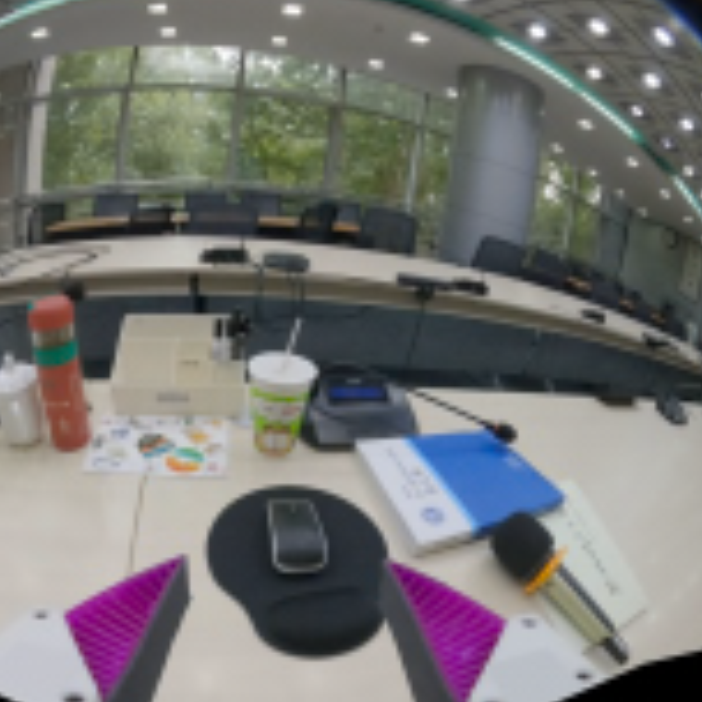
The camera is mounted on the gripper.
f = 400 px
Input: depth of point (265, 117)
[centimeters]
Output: Roughly 467.0 cm.
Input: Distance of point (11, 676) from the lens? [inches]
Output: Point (11, 676) sits about 1.6 in away.
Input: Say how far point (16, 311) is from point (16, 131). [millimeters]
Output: Just about 3933 mm.
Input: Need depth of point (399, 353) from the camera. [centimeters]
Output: The depth is 251.4 cm.
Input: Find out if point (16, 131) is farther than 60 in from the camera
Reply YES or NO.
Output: YES
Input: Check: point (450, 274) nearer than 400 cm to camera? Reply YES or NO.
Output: YES
